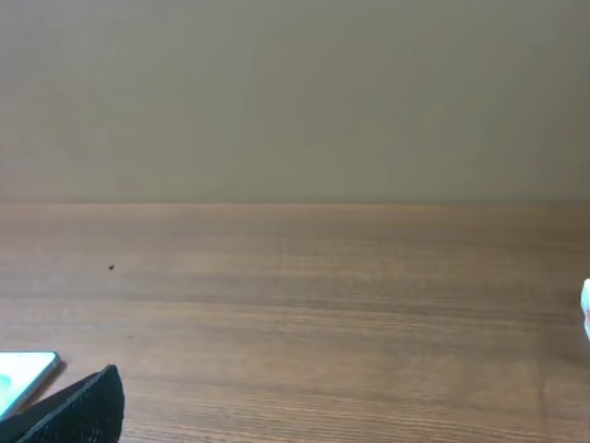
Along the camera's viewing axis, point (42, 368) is 40.6 cm out.
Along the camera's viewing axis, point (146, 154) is 69.3 cm out.
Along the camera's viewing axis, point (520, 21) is 50.1 cm out.
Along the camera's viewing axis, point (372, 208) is 61.5 cm out.
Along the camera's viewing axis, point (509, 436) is 29.0 cm out.
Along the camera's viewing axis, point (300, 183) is 65.2 cm out.
